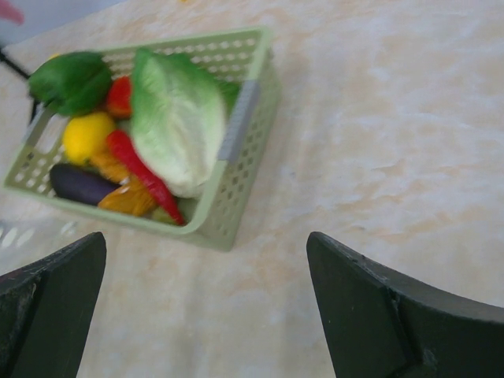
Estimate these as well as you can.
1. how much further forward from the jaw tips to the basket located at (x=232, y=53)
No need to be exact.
approximately 26 cm
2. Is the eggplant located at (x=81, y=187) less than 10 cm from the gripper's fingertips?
no
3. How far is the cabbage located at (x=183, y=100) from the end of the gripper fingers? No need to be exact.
approximately 19 cm
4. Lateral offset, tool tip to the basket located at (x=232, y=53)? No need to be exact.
2 cm to the right
